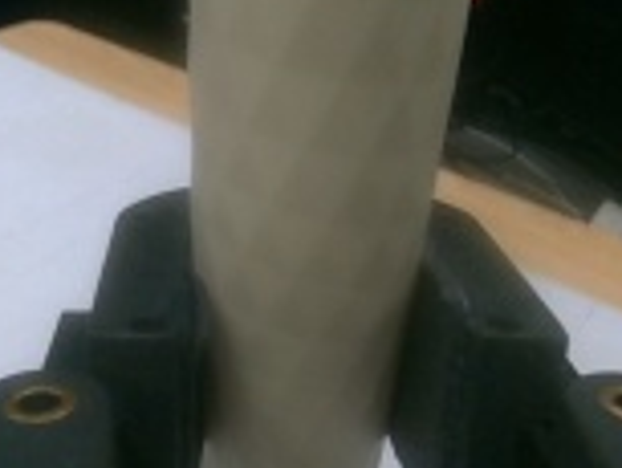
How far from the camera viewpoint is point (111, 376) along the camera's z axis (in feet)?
0.247

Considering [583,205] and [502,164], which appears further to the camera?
[502,164]

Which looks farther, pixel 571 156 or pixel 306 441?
pixel 571 156

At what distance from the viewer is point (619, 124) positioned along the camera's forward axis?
6.062 feet

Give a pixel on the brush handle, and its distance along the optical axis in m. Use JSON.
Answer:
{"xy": [335, 160], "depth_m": 0.074}

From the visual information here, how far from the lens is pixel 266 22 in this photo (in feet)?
0.225

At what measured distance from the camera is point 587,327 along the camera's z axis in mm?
408

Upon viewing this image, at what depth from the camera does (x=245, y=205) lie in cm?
7.8

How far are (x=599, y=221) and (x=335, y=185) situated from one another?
1793 mm

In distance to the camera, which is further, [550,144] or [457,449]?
[550,144]

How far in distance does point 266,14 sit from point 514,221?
0.461 meters

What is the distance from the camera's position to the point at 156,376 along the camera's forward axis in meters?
0.075

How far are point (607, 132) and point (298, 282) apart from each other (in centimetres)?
190.6

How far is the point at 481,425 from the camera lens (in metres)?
0.079

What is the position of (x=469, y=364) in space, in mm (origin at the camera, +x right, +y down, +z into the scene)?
(13, 11, 77)

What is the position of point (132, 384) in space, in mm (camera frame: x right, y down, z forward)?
(-16, 13, 75)

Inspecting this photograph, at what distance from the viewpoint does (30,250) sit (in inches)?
16.38

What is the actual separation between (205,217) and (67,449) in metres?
0.027
